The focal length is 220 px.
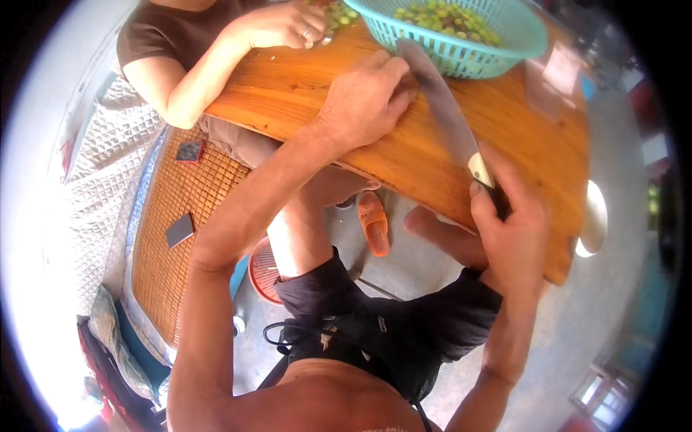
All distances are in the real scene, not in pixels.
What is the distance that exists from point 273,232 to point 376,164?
219 mm

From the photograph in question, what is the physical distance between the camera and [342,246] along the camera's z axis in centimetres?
93.3

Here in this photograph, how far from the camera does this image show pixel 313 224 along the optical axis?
1.286 feet

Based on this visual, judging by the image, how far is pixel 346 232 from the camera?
931 mm

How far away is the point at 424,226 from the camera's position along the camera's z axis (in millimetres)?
572

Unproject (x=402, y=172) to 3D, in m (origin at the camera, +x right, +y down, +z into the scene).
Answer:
(0.072, -0.058, 0.237)

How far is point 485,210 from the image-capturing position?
0.541ft

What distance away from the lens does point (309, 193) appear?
384mm

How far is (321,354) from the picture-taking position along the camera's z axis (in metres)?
0.38

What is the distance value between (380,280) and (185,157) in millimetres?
1180

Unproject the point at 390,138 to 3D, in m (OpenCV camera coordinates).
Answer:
(0.062, -0.099, 0.242)

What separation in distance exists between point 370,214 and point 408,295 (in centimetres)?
37.2

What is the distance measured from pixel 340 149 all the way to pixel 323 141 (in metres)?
0.02

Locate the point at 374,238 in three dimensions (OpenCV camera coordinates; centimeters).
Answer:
(14.6, 6.1, 87.7)

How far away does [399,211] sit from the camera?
853 millimetres

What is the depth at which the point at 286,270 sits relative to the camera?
1.310 feet
